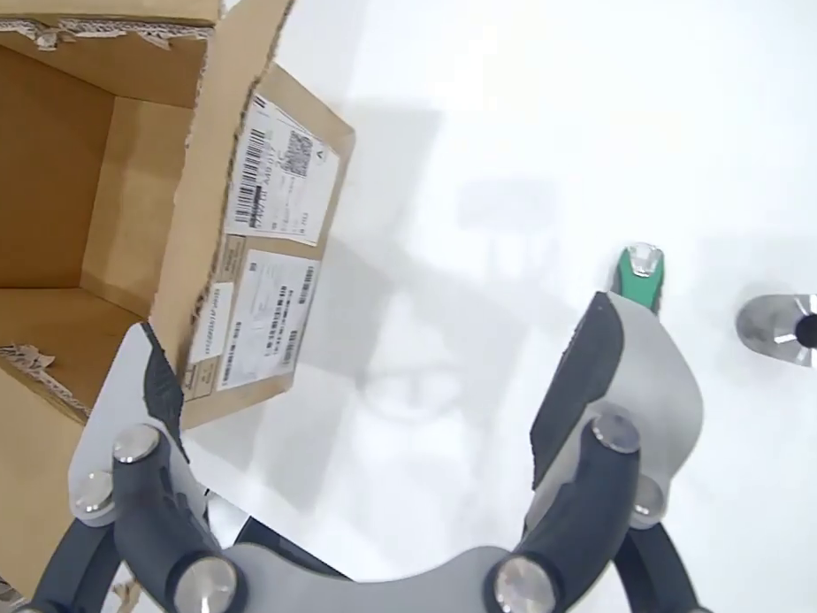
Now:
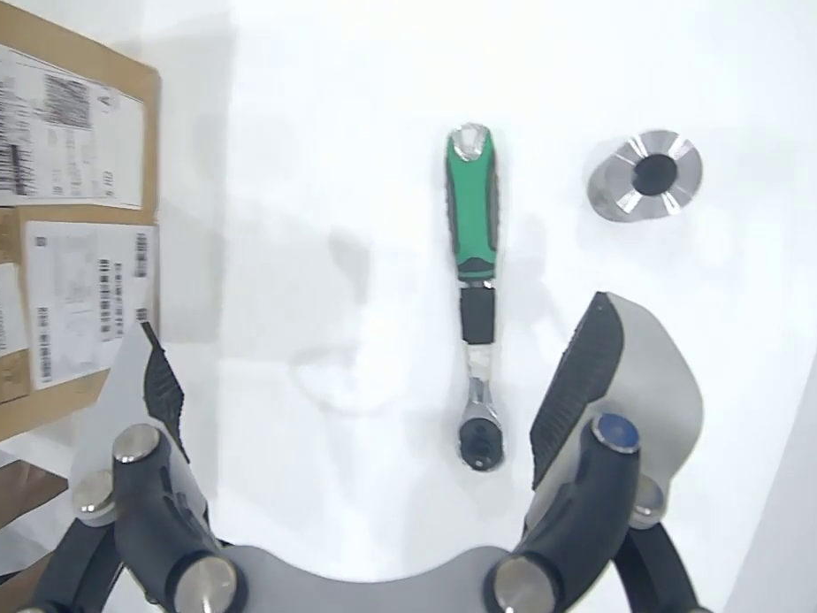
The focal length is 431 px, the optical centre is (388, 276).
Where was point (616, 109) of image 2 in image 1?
[775, 256]
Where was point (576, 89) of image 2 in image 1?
[742, 231]
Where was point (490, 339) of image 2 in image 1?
hidden
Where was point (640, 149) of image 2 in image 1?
[805, 307]
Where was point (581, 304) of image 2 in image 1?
[711, 417]
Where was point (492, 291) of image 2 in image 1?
hidden
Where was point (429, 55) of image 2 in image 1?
[611, 173]
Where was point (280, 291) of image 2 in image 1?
[428, 344]
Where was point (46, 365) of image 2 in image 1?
[227, 371]
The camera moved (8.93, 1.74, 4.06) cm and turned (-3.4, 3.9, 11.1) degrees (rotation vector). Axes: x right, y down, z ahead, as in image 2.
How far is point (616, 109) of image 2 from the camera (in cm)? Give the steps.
In image 1: (775, 256)
Lens distortion: too large to triangulate
Depth by eye ≈ 22.3 cm
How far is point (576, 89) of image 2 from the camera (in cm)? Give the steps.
In image 1: (742, 231)
Lens distortion: too large to triangulate
Depth by eye ≈ 22.7 cm
